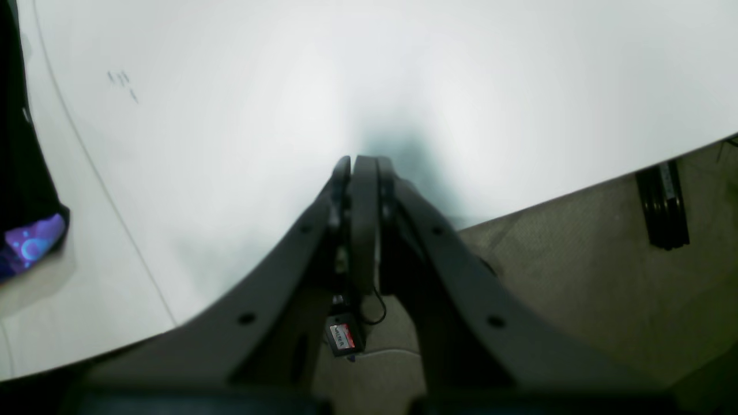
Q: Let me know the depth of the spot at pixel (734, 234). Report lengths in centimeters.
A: 83.0 cm
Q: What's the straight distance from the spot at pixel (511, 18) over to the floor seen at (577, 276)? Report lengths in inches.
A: 37.6 in
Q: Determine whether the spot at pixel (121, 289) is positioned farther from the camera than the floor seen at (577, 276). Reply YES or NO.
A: NO
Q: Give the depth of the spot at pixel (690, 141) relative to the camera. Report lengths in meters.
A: 0.131 m
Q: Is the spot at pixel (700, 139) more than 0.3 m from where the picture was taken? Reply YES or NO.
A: NO
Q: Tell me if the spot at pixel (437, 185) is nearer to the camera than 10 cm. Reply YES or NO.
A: NO
